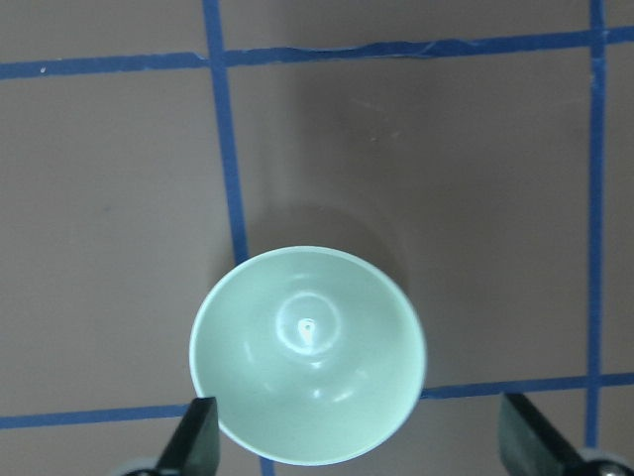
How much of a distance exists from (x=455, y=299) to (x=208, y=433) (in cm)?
20.9

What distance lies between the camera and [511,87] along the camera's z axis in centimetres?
27.6

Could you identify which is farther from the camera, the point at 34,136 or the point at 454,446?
the point at 454,446

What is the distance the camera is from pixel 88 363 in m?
0.317

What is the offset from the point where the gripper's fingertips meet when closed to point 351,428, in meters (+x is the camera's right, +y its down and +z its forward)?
(0.007, 0.060, 0.126)

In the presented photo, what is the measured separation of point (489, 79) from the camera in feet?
0.905

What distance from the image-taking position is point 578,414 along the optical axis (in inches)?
12.50

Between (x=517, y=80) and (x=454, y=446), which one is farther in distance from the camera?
(x=454, y=446)

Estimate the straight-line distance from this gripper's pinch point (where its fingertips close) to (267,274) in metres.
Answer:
0.135

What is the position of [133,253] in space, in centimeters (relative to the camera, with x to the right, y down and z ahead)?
(-12.2, 0.9, 30.2)

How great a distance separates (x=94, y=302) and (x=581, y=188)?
0.325 metres

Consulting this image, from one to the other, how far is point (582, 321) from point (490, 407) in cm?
8.4

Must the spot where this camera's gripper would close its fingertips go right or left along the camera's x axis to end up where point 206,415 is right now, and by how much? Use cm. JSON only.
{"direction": "left", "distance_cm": 4.5}

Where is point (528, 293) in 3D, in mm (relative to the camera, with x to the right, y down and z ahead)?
(136, 35, 300)

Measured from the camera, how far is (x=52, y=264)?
30.3 centimetres

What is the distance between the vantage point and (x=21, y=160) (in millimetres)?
290

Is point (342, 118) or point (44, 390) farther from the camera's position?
point (44, 390)

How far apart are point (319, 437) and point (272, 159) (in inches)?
6.94

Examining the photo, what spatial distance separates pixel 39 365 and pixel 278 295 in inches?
6.97

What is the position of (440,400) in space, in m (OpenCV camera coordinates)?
(0.083, 0.110, 0.316)

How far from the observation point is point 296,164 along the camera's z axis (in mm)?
288

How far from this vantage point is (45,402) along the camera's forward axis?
32.3 centimetres

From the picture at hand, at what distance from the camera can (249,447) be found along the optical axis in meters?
0.274

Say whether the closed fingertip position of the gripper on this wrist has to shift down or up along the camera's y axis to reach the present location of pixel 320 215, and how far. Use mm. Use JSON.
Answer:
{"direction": "up", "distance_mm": 73}

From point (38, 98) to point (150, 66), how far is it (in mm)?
73
